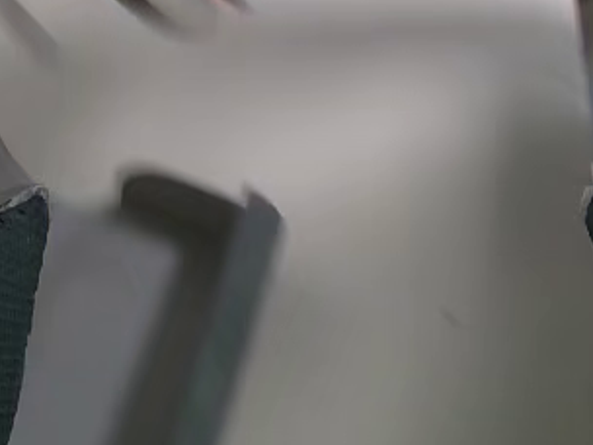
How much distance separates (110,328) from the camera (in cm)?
24.2

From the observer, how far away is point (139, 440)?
220mm

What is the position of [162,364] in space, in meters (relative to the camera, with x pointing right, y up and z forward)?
(-0.041, -0.043, 0.237)

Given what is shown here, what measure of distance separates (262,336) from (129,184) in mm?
77

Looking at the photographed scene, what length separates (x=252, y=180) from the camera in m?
0.295

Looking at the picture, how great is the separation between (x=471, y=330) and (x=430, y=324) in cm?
1.5

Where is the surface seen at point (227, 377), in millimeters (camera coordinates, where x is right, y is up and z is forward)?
(-21, -47, 239)

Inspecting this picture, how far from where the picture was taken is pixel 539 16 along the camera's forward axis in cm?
42.8

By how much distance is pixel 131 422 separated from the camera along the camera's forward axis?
0.730 feet

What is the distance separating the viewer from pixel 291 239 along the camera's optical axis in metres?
0.279

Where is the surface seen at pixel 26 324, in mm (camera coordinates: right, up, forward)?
(-33, -13, 94)

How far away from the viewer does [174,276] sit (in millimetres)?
259

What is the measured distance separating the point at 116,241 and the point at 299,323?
0.224 feet

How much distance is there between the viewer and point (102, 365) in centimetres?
23.2

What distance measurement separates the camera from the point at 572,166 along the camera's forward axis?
343 mm
